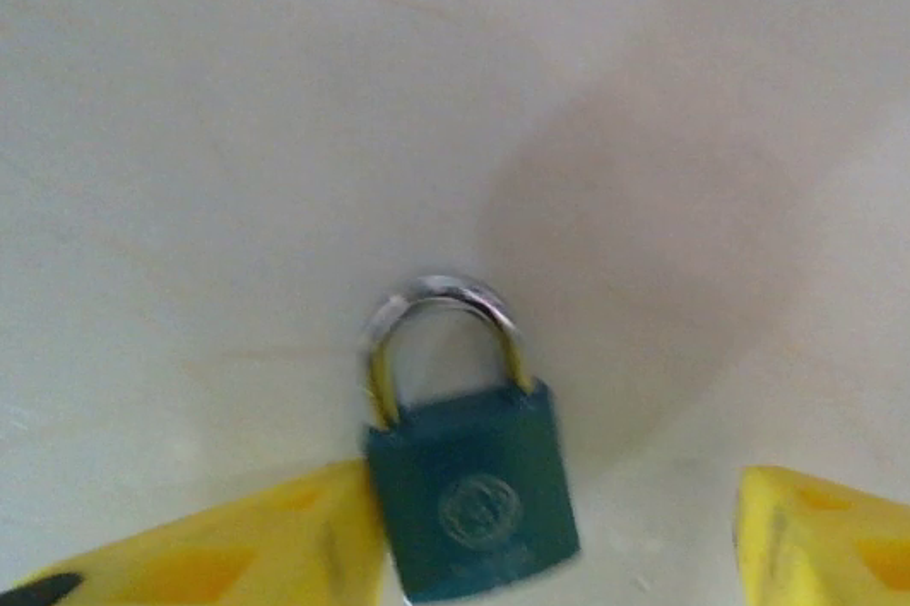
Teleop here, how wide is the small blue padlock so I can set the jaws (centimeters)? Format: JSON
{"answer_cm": 2.4}
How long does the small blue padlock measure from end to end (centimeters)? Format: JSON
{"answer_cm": 4.1}
